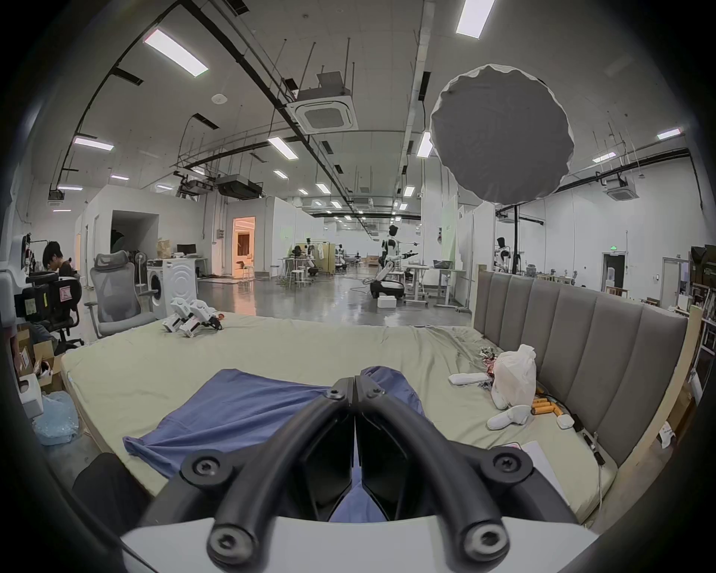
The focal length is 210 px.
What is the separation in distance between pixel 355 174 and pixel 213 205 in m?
5.962

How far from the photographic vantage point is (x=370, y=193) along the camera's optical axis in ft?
27.196

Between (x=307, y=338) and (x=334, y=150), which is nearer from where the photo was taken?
(x=307, y=338)

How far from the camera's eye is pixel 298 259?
21.931ft

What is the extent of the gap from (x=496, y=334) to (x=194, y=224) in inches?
364.44

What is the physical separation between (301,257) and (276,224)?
1.785m

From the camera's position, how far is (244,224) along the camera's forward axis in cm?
737.3

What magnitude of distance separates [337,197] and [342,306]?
19.060ft

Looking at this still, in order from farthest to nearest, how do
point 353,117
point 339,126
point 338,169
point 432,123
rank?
point 338,169, point 339,126, point 353,117, point 432,123

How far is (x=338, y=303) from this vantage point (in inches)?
158.43

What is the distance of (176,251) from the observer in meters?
5.649

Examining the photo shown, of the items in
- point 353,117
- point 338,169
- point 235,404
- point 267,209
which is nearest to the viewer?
point 235,404

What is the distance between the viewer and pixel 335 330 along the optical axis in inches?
44.42

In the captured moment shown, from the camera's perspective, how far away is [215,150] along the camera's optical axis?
18.782ft

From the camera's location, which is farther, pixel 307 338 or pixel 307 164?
pixel 307 164

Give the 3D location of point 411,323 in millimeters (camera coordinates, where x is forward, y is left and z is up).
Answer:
(2882, -738, -511)

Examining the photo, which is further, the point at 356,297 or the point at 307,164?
the point at 307,164

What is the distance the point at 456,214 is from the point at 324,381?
398.2 centimetres

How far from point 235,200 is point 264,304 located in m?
6.041

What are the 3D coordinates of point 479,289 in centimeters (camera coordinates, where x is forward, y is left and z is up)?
(108.7, -69.1, -1.3)

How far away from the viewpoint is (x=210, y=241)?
6.658m

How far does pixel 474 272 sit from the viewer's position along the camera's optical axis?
311.7 centimetres

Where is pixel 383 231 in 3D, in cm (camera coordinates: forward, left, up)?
(794.7, -95.4, 214.0)
